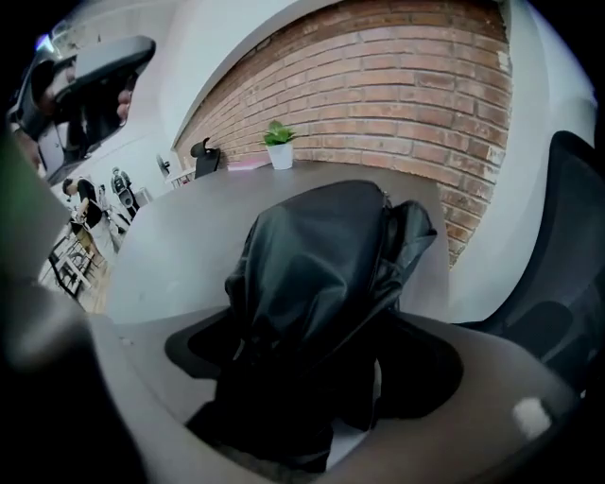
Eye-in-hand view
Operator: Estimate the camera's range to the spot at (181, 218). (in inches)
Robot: Roughly 11.9 inches.
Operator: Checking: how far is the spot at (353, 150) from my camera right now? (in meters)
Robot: It's 0.478 meters away.
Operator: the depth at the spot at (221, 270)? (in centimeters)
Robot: Close to 15.7 centimeters.
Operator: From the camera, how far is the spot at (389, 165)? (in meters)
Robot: That's 0.425 meters.
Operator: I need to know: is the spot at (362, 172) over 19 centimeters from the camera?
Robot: yes
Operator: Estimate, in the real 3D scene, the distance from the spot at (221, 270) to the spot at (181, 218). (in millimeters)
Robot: They're about 279 millimeters apart.
